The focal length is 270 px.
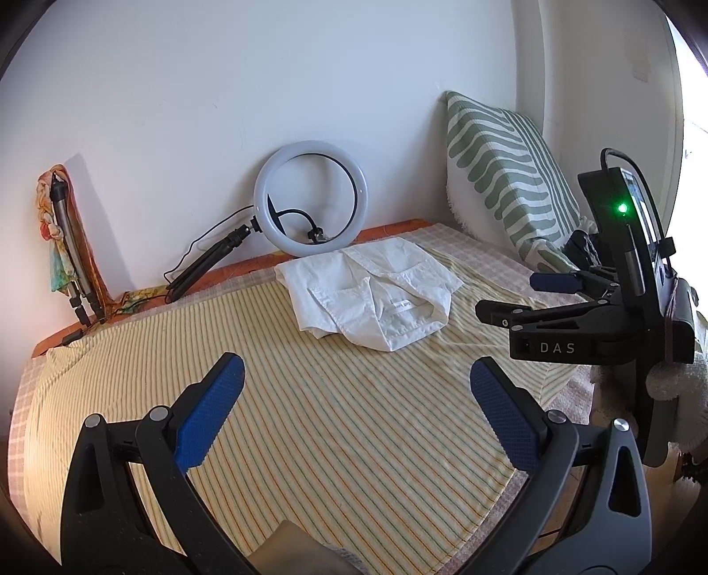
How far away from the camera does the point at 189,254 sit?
49.2 cm

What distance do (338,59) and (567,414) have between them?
760 mm

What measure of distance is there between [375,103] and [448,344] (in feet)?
1.812

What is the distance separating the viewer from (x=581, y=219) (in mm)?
762

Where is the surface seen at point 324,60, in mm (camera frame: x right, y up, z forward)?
(-65, 464, 442)

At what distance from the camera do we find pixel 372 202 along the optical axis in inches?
26.92

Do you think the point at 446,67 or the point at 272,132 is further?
the point at 446,67

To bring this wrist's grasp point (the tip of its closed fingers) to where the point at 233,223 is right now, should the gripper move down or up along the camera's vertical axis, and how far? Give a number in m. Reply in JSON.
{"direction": "up", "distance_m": 0.149}

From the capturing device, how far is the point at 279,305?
0.429m

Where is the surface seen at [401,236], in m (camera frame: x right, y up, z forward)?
(0.116, 0.105, 0.663)

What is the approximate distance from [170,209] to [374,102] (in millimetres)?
508

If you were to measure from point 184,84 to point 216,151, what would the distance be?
0.159 m

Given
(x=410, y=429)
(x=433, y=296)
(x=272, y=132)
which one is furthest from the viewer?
(x=272, y=132)

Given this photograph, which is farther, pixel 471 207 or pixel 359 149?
pixel 471 207

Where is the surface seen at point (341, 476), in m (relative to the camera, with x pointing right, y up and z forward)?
(-0.012, -0.185, 0.207)

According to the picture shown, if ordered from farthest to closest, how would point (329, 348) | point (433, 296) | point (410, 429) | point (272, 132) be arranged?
point (272, 132), point (433, 296), point (329, 348), point (410, 429)

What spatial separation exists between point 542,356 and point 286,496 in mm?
241

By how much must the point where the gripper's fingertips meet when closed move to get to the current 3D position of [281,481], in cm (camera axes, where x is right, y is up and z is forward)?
(-6.9, -15.6, 6.8)

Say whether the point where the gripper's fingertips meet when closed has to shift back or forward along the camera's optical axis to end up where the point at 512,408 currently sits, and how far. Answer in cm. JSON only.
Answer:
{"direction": "back", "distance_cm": 6.0}

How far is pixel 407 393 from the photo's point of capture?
0.965 feet

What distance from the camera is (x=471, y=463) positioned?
0.705 feet

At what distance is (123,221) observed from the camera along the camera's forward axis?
38.2cm

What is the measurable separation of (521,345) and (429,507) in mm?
175

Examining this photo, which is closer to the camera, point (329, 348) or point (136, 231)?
point (329, 348)

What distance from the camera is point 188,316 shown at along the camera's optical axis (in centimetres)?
40.2

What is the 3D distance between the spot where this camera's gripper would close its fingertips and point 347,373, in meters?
0.204

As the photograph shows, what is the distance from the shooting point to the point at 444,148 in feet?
2.359
